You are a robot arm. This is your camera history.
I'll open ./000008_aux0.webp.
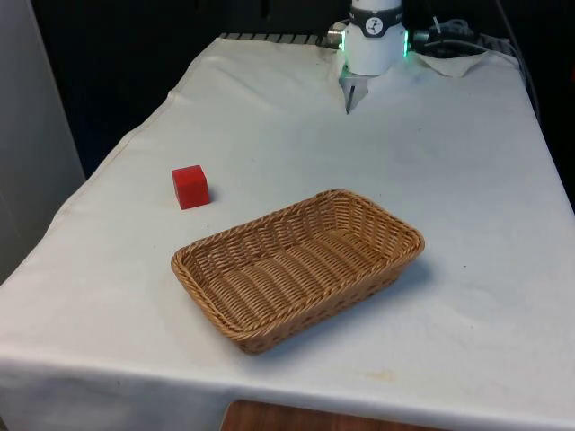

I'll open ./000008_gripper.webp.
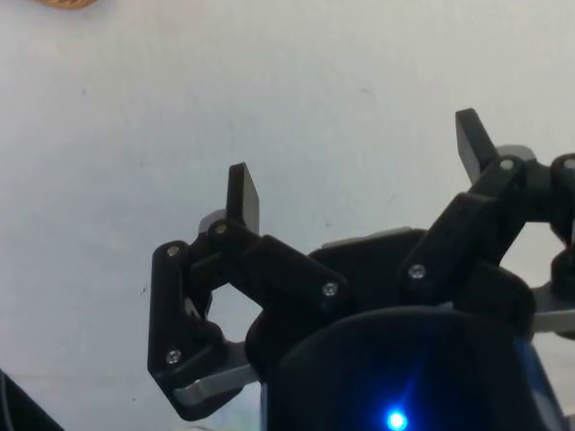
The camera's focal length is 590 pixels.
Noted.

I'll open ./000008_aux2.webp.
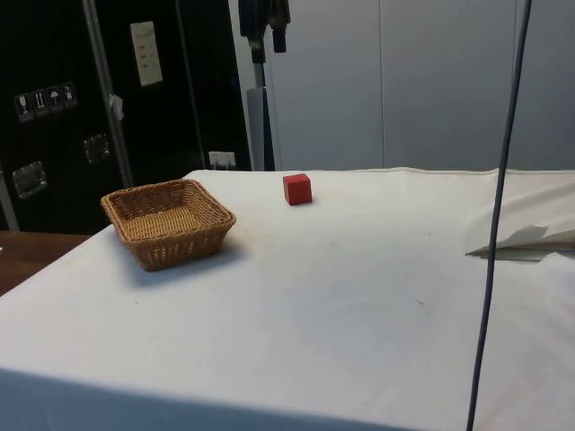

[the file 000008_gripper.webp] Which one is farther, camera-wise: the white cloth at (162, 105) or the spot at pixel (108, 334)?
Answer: spot at pixel (108, 334)
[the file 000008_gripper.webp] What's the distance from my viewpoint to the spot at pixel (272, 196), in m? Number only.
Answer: 0.628
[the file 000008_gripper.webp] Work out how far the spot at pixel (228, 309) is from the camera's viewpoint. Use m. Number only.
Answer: 0.730
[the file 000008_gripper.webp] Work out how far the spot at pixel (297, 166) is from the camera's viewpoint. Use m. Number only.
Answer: 0.608
